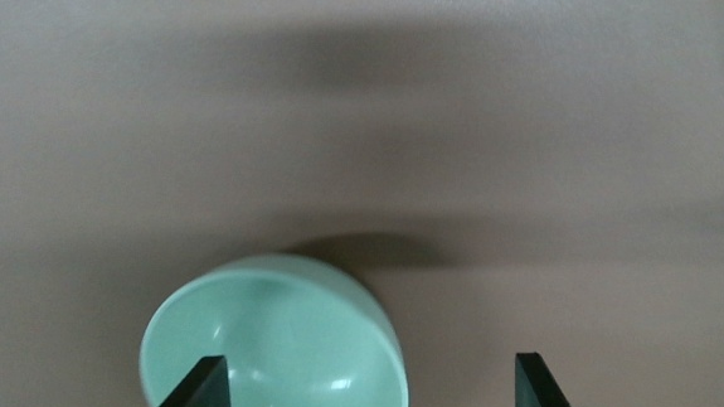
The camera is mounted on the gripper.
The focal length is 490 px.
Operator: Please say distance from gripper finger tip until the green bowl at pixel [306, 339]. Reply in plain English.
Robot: Distance from the fingertips to the green bowl at pixel [306, 339]: 126 millimetres.
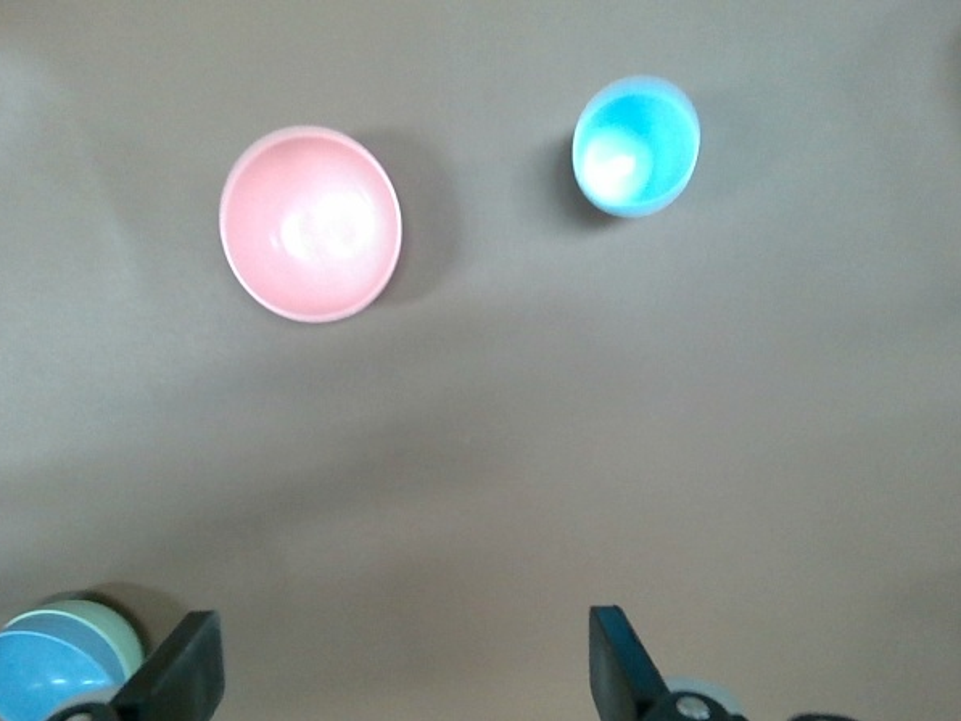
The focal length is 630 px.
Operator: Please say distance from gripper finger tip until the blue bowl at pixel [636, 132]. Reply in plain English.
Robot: Distance from the fingertips to the blue bowl at pixel [636, 132]: 400 millimetres.
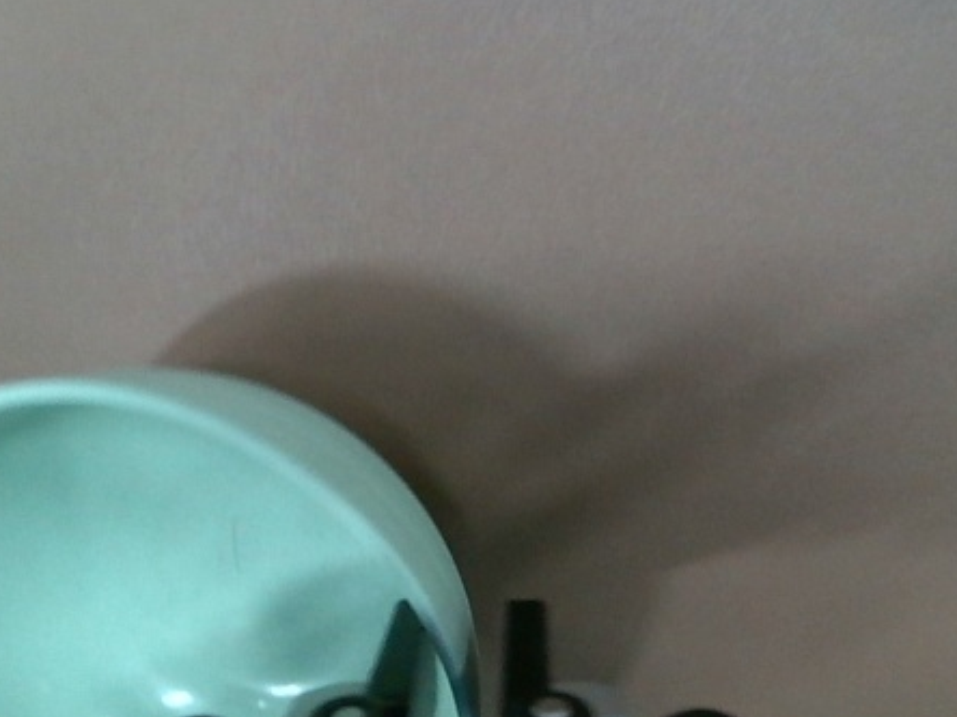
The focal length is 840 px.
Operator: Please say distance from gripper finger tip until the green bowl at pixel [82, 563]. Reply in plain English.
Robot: Distance from the fingertips to the green bowl at pixel [82, 563]: 86 millimetres.
